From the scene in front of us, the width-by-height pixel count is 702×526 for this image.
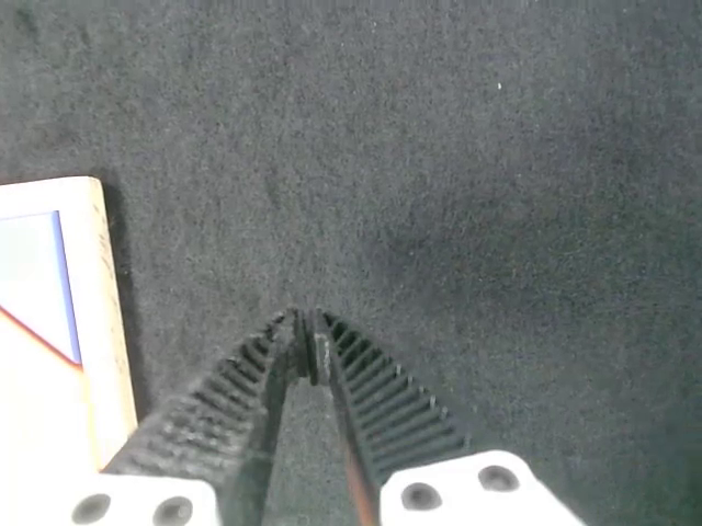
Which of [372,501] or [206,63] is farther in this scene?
[206,63]

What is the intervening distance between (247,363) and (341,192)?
0.225 feet

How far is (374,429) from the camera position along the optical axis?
0.090m

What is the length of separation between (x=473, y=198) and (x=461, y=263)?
0.068 feet

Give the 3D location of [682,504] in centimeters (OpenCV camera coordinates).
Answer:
(10.9, 8.1, 15.9)

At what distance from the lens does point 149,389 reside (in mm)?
164

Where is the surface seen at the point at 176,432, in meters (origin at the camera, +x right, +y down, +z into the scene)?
(-0.030, 0.032, 0.090)

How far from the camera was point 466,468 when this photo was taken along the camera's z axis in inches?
3.16

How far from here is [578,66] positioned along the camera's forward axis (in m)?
0.153

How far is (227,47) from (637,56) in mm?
126

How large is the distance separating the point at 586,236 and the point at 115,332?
151 mm

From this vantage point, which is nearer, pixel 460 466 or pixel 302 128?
pixel 460 466

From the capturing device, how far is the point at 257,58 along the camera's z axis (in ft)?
0.515

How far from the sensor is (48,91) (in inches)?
6.29

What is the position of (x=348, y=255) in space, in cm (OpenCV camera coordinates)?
(0.1, 0.0, 15.9)

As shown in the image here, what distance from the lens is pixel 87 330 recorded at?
0.510ft

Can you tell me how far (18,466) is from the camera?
0.158m

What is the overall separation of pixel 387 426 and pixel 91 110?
0.447 feet

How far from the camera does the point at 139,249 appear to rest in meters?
0.162

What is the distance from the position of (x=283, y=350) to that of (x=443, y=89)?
3.74 inches
